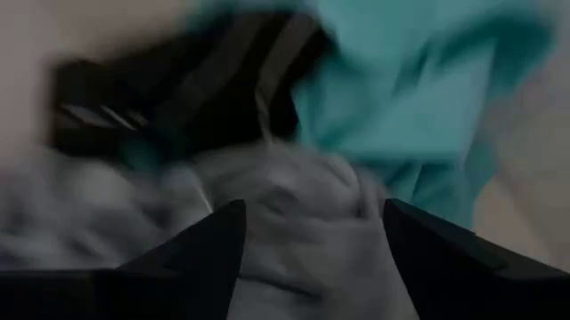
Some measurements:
Q1. Please report the distance between the lens and the surface at <538, 195>. Tell me briefly.
A1. 22.1 centimetres or so.

Q2. How far into the scene is the surface at <541, 166>, counting from the camera? Answer in a sentence.
A2. The surface at <541, 166> sits about 22.6 centimetres away.

Q3. Determine whether the surface at <472, 241> or the surface at <23, 42> is closer to the camera. Answer in a sentence.
A3. The surface at <472, 241> is closer to the camera.

Q4. Which is closest to the camera between the surface at <517, 149> and the surface at <18, 14>? Answer in a sentence.
A4. The nearer one is the surface at <517, 149>.

Q5. Give me the direct distance from the surface at <517, 149> to the surface at <18, 14>. Tell me briefly.
A5. Roughly 59.2 centimetres.

Q6. How much is the distance from the surface at <541, 166> to the surface at <196, 303>? Tell me briefly.
A6. Around 27.5 centimetres.

Q7. How far off is the surface at <196, 303> from whoever took this picture? Answer in a sentence.
A7. That's 6.4 centimetres.

